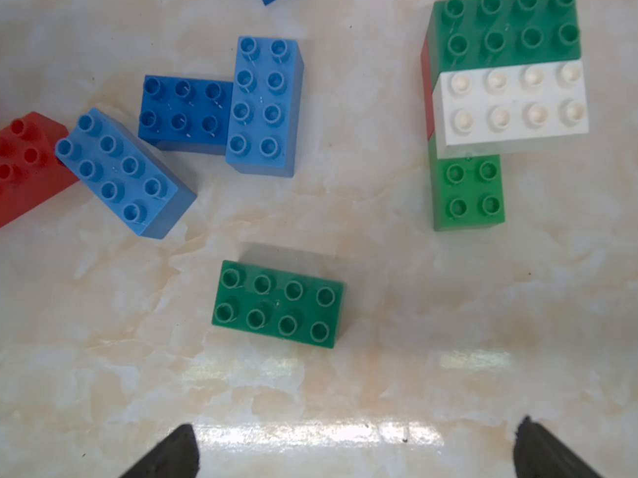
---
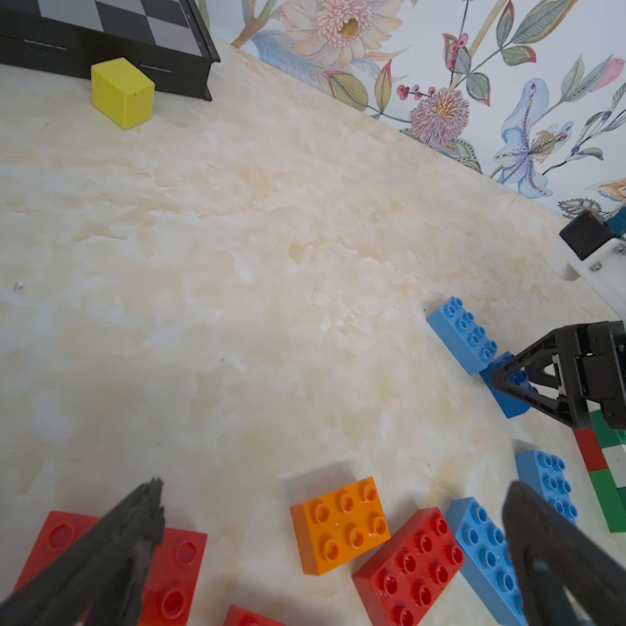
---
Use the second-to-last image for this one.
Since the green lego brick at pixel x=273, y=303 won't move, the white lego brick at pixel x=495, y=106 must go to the left in the image to meet it.
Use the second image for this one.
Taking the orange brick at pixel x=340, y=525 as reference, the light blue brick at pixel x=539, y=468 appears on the right side in the photo.
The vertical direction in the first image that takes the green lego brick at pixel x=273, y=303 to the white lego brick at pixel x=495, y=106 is up.
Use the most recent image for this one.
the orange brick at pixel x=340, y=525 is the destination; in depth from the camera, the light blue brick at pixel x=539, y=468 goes closer
